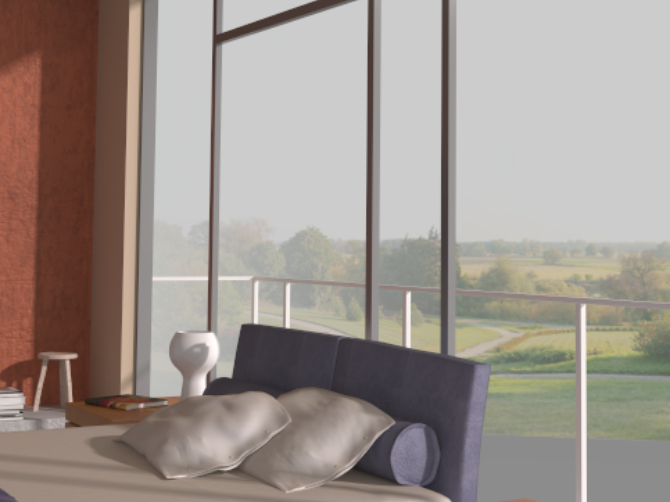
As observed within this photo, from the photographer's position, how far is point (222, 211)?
24.8 meters

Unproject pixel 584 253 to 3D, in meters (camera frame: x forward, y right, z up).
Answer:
(23.55, 4.77, -0.03)

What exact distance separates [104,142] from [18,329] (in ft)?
4.19

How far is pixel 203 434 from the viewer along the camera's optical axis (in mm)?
4048

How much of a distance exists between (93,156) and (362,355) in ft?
13.3

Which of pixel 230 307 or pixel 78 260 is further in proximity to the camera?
pixel 230 307

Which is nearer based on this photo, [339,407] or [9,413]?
[339,407]

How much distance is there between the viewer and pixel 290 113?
24547 mm

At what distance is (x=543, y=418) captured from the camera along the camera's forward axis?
2372 centimetres

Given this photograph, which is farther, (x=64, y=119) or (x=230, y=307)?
(x=230, y=307)

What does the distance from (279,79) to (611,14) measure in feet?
21.8

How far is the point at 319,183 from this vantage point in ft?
80.2

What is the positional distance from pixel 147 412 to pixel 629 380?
19.2 metres

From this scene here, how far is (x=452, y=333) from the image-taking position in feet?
15.5

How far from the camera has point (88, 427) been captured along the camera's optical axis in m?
4.90

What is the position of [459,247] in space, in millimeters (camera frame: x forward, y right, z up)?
(23971, 2427, 76)

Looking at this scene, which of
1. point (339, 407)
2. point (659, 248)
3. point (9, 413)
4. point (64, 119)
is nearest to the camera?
point (339, 407)

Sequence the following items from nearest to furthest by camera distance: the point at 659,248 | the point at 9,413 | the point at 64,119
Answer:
the point at 9,413, the point at 64,119, the point at 659,248

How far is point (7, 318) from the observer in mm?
7668

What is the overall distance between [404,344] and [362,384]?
6.64 feet

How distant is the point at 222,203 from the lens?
24.8 meters

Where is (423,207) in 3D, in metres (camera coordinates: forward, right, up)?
(24.08, 1.74, 0.86)

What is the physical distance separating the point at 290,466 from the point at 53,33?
4738 millimetres
